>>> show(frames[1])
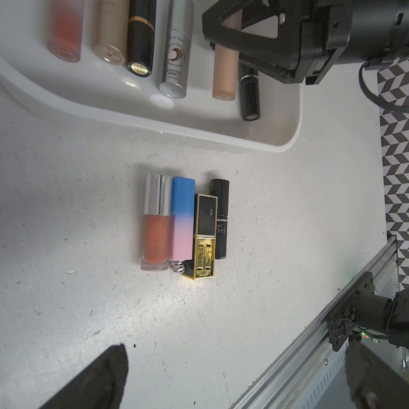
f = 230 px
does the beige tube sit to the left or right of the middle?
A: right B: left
B: left
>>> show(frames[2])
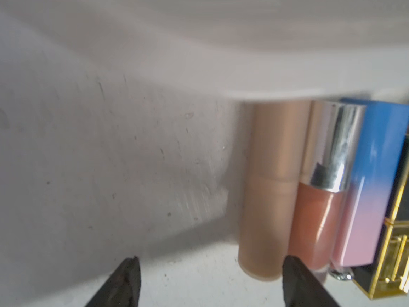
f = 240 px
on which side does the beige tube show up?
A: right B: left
A: right
